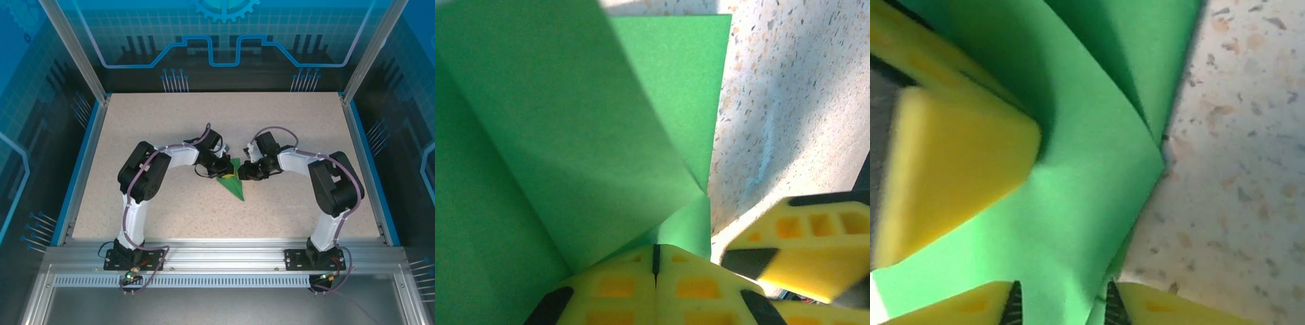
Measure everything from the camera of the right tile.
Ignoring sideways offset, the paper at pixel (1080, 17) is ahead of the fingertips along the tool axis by 0.028m.
